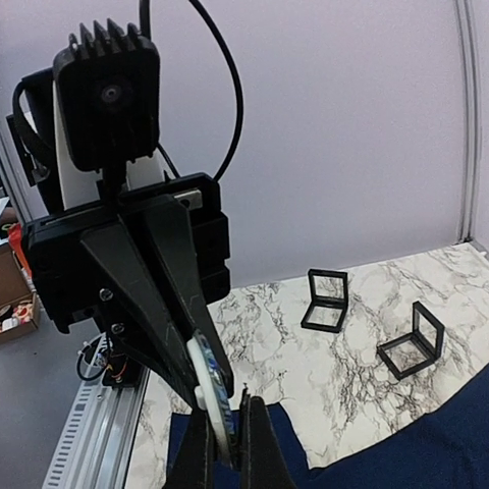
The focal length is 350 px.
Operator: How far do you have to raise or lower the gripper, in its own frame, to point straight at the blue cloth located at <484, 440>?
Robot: down 26.0 centimetres
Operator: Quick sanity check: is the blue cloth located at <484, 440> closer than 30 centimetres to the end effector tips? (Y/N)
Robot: N
